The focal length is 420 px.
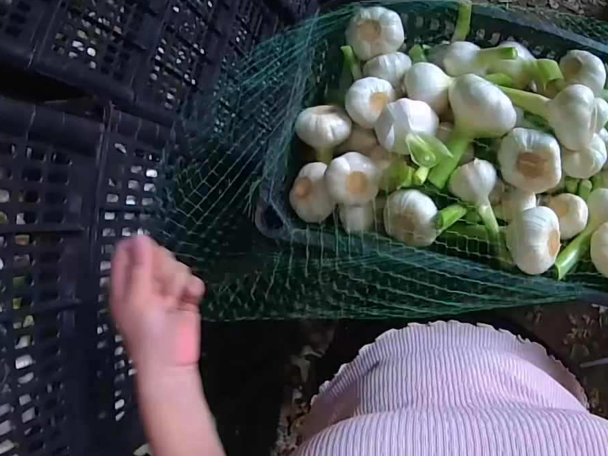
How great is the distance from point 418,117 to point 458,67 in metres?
0.100

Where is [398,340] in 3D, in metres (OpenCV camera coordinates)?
(0.091, 0.108, 0.388)

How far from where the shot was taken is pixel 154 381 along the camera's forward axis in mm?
286

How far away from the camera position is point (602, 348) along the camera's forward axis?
1.131 meters

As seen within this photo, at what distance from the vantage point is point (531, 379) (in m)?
0.276

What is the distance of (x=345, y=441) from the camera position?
0.215m

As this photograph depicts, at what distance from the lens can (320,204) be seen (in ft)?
1.428

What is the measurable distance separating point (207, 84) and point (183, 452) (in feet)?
2.577

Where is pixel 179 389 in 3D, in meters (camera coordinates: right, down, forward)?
(-0.098, 0.120, 0.296)

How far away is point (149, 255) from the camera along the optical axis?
310mm

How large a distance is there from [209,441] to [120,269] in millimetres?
157

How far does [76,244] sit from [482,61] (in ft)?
1.493

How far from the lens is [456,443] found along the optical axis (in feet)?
0.631

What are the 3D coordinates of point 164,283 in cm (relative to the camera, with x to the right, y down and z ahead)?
(-10.8, 4.0, 31.0)

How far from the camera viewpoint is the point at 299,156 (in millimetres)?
454

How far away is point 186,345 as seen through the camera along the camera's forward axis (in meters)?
0.308
